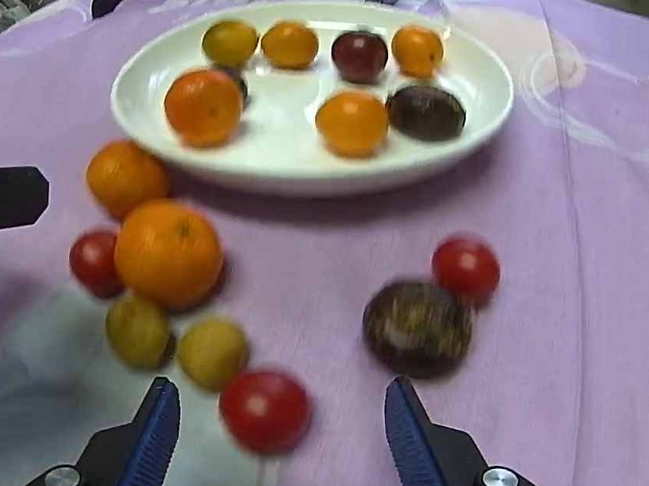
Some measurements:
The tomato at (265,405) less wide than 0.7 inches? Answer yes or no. no
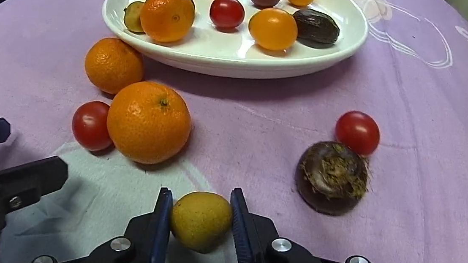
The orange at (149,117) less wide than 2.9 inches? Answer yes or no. yes
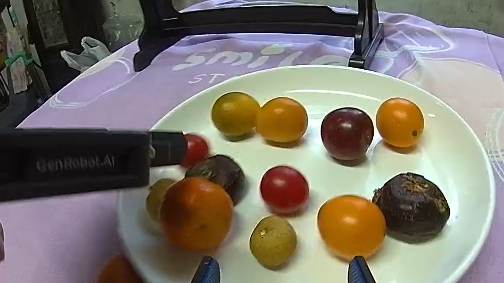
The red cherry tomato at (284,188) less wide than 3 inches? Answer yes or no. yes
